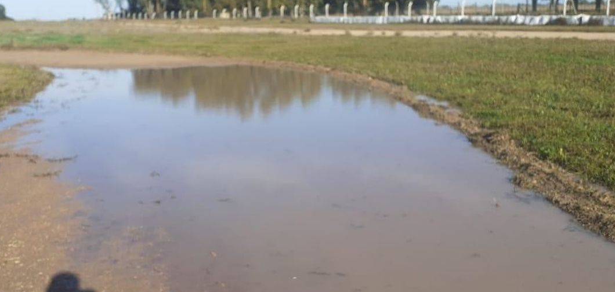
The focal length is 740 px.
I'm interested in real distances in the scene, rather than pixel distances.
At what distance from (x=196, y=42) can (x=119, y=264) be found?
124 ft

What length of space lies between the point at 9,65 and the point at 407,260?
83.5 ft

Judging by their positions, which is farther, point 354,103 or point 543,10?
point 543,10

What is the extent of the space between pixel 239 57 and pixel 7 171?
70.8ft

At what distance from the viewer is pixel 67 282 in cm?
531

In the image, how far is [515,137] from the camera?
10.1 m

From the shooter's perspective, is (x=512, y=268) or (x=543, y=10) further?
(x=543, y=10)

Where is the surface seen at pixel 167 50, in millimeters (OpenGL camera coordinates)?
(-6786, 4621, -35644)

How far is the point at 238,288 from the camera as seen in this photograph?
523cm

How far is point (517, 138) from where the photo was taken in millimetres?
10057

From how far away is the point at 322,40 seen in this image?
3917cm

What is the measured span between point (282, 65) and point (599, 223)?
20.1m

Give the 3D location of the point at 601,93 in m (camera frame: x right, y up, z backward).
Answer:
(5.18, 0.93, -13.28)

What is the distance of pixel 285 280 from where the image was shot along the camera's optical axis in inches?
213

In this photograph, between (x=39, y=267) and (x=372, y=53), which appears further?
(x=372, y=53)

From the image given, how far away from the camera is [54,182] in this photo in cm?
854

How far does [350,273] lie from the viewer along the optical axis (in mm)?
5534

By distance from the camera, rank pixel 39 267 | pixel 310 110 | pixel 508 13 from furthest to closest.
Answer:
pixel 508 13 > pixel 310 110 > pixel 39 267

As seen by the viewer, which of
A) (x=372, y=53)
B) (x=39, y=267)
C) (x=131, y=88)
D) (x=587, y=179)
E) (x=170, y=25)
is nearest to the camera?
(x=39, y=267)

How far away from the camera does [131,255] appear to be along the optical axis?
234 inches

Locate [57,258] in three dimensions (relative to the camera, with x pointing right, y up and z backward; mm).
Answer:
(-1960, -886, -5790)

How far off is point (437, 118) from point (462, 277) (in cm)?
766

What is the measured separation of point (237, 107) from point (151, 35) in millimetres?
39391
